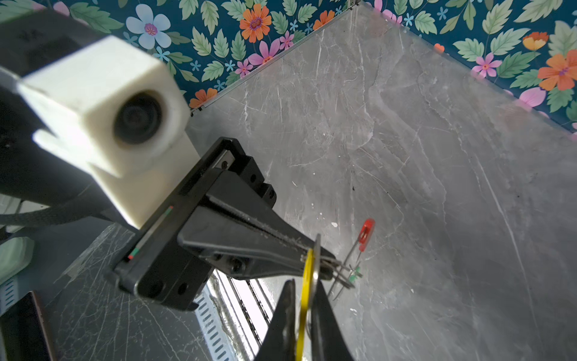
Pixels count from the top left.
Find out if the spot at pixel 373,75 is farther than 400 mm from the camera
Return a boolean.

True

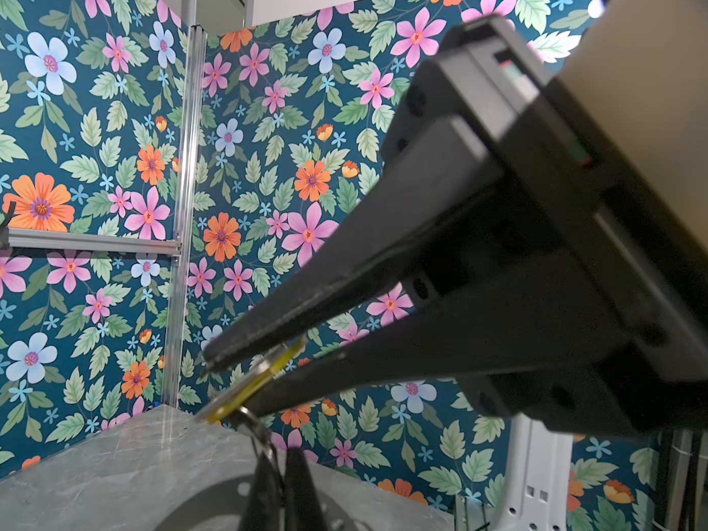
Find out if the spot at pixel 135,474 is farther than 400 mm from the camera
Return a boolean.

True

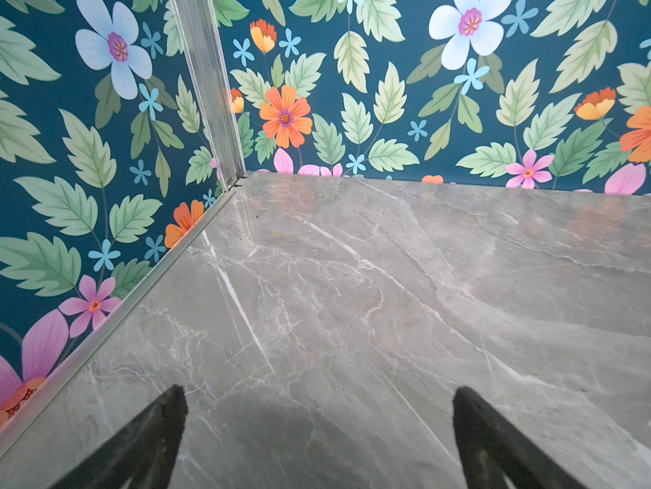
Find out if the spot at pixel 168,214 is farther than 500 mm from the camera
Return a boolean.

False

